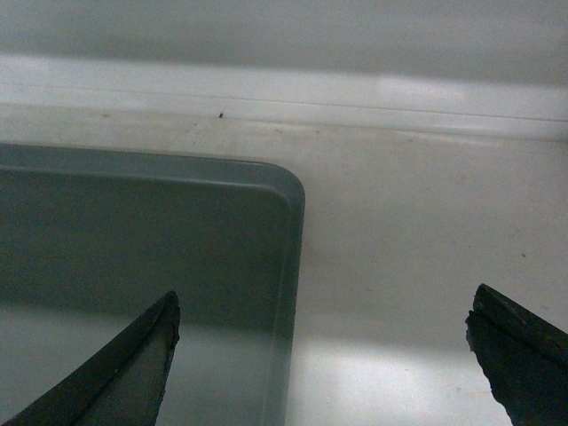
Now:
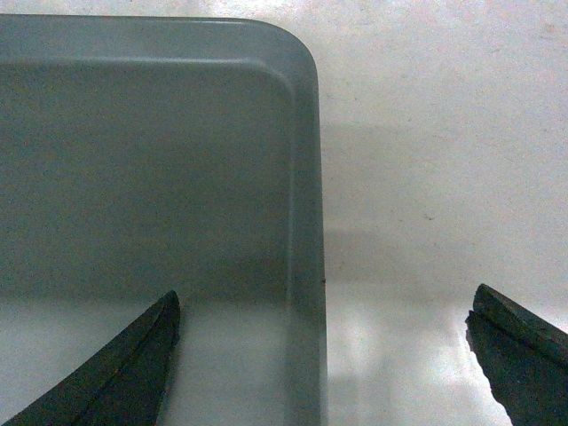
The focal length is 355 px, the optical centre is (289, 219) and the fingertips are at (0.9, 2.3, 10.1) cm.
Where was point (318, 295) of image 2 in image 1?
[289, 319]
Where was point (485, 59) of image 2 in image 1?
[419, 194]
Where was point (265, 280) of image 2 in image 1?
[257, 318]
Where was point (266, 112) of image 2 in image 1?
[272, 215]
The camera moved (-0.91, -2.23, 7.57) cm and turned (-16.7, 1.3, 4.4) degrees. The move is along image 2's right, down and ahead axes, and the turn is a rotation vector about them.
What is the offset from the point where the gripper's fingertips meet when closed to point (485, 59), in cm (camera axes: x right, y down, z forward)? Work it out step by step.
In image 1: (419, 194)
Lens distortion: small
Corrected for the turn = (419, 194) rotated by (16.7, -1.3, -4.4) degrees = (412, 75)
Shift in x = 412 - 485 = -73 px
Pixels from centre = 412 - 289 = 123 px
Depth = (focal length · move right - pixels from centre · move ahead) / shift = (355 · (-0.91) - 123 · 7.57) / (-73) = (-323.05 - 931.11) / (-73) = -1254.16 / (-73) = 17.2 cm
Right of the camera = (x - centre x) · depth / focal length = (485 - 289) · 17.2 / 355 = 9.5 cm
Down from the camera = (y - centre y) · depth / focal length = (59 - 219) · 17.2 / 355 = -7.8 cm
From the fingertips = (right, down, depth) - fingertips = (9.5, -7.8, 17.2) - (0.9, 2.3, 10.1) = (8.6, -10.1, 7.1) cm
Is that point where the fingertips would close? no
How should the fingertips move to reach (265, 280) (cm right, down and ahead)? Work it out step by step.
In image 1: (257, 318)
Lens distortion: small
Corrected for the turn = (257, 318) rotated by (16.7, -1.3, -4.4) degrees = (254, 215)
Shift in y = 215 - 280 = -65 px
Pixels from centre = 215 - 219 = -4 px
Depth = (focal length · move down - pixels from centre · move ahead) / shift = (355 · (-2.23) - (-4) · 7.57) / (-65) = (-791.65 - (-30.28)) / (-65) = -761.37 / (-65) = 11.7 cm
Right of the camera = (x - centre x) · depth / focal length = (265 - 289) · 11.7 / 355 = -0.8 cm
Down from the camera = (y - centre y) · depth / focal length = (280 - 219) · 11.7 / 355 = 2.0 cm
From the fingertips = (right, down, depth) - fingertips = (-0.8, 2.0, 11.7) - (0.9, 2.3, 10.1) = (-1.7, -0.3, 1.6) cm
Is that point where the fingertips would close? maybe
